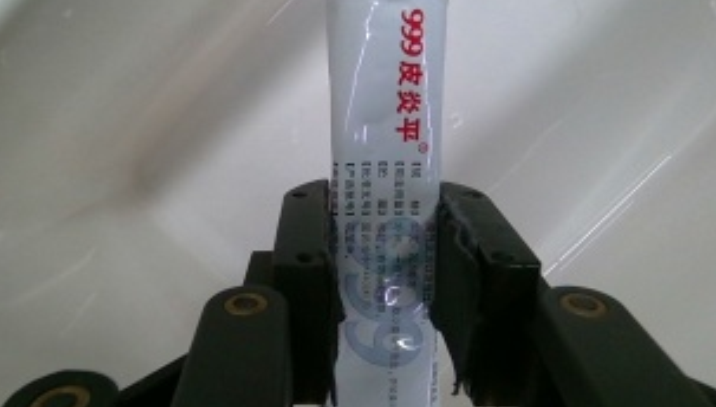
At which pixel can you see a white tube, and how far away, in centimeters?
(388,171), 9.8 centimeters

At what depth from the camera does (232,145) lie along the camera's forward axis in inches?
7.53

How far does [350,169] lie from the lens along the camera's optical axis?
9.8 cm

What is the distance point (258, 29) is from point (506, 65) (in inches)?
3.76

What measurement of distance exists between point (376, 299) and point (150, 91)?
0.422 ft

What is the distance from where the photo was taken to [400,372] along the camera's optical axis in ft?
0.342

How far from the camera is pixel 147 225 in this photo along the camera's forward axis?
0.626ft

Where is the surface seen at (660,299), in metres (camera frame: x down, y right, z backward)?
(0.034, 0.107, -0.185)

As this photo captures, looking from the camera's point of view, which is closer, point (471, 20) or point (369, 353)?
point (369, 353)

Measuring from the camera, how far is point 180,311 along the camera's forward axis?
0.653 ft

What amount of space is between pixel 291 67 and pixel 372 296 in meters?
0.115

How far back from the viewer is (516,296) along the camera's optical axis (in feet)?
0.260

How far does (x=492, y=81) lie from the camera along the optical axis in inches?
7.98

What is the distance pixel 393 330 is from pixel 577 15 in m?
0.160

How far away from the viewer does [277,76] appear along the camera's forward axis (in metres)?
0.190

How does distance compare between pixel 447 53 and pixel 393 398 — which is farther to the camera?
pixel 447 53

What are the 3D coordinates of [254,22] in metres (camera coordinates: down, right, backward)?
(-0.066, -0.038, -0.185)
